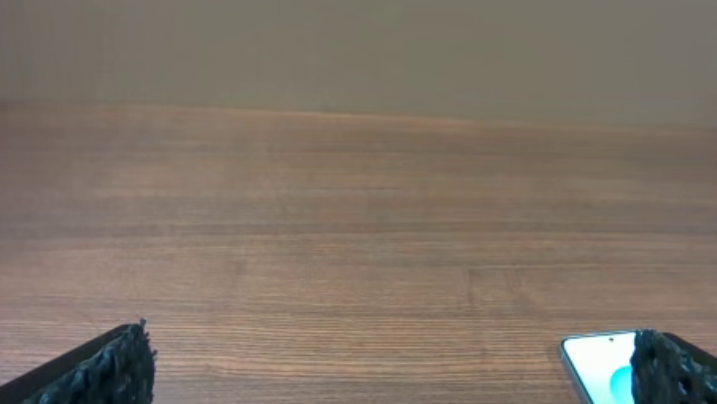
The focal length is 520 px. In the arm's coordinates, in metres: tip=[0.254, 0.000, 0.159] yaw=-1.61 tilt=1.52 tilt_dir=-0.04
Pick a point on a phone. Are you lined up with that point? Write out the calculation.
Phone: at (595, 353)
Where the gripper would land if lowered straight down: below the picture
Gap right in the picture ≈ 0.127 m
Gap up in the picture ≈ 0.152 m
Picture right, in the arm's axes = (cos(yaw), sin(yaw)) = (cos(-1.61), sin(-1.61)) = (-0.039, -0.999)
Picture up, in the arm's axes = (-sin(yaw), cos(yaw)) = (0.999, -0.039)
Move = gap right × picture right + gap up × picture up = 0.127 × (-0.039, -0.999) + 0.152 × (0.999, -0.039) = (0.147, -0.133) m
Target = tip + move = (0.254, 0.000) + (0.147, -0.133) = (0.401, -0.133) m
Length of the move = √(0.147² + (-0.133)²) = 0.198 m
Lined up (within 0.02 m)? 0.198 ≥ 0.02, so no
